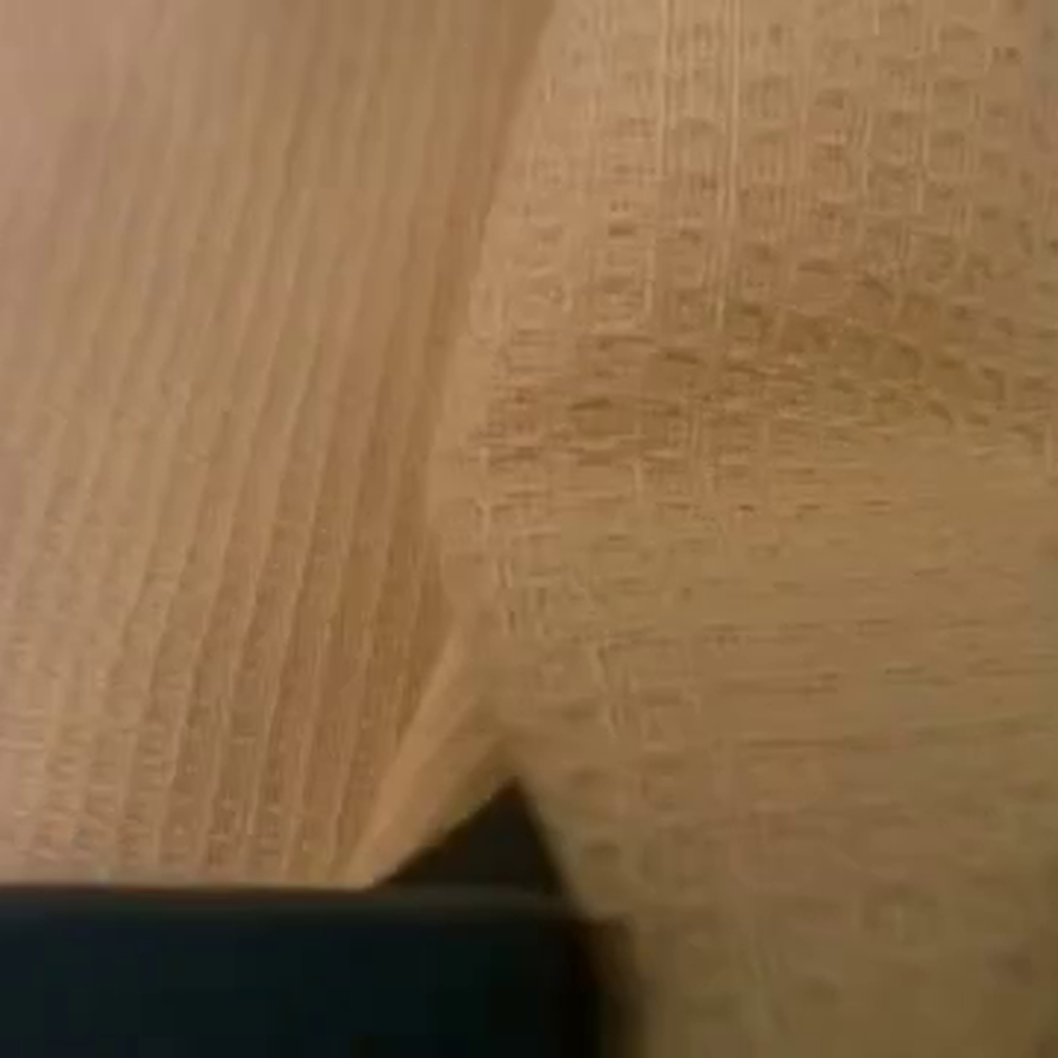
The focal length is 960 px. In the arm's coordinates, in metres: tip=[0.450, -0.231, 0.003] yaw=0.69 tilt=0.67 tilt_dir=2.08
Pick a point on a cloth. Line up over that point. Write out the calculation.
Cloth: pixel (157, 248)
Going straight down, the gripper lands at: (751, 705)
Offset right in the image ≈ -0.072 m
Offset up in the image ≈ 0.051 m
Image right, in the arm's axes = (cos(yaw), sin(yaw)) = (cos(0.69), sin(0.69)) = (0.771, 0.637)
Image up, in the arm's axes = (-sin(yaw), cos(yaw)) = (-0.637, 0.771)
Move = offset right × image right + offset up × image up = -0.072 × (0.771, 0.637) + 0.051 × (-0.637, 0.771) = (-0.088, -0.007) m
Target = tip + move = (0.450, -0.231) + (-0.088, -0.007) = (0.362, -0.238) m
Distance to move = √((-0.088)² + (-0.007)²) = 0.088 m
Lined up before the move (within 0.02 m)? 0.088 ≥ 0.02, so no
